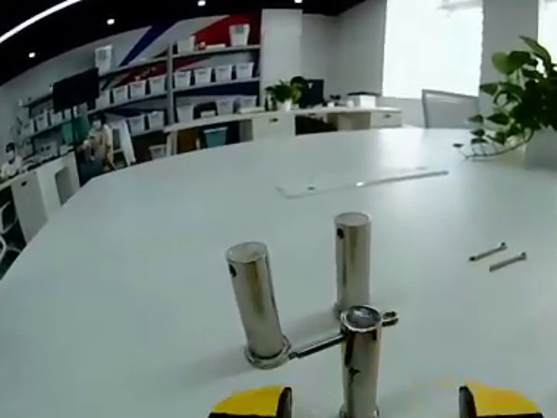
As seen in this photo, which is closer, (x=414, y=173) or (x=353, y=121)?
(x=414, y=173)

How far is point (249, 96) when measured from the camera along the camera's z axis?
488.4cm

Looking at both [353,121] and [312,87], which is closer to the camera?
[353,121]

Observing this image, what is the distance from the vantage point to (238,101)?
484.4cm

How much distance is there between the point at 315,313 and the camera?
0.19 m

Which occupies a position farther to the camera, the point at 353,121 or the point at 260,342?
the point at 353,121

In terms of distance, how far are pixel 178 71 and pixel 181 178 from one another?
4758 mm

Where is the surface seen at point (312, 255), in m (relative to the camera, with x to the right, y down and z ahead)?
(0.029, 0.040, 0.261)

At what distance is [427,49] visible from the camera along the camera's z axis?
3.23 meters

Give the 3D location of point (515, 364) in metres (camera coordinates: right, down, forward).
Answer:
(0.123, 0.083, 0.116)

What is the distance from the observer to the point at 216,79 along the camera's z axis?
15.426 feet

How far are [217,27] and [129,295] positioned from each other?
5681 millimetres

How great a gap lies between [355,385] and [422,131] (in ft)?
3.76

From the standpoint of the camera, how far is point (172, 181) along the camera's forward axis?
0.59 m

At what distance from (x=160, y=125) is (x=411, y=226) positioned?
16.289 feet

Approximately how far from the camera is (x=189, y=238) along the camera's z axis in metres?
0.33

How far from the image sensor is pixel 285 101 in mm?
3212
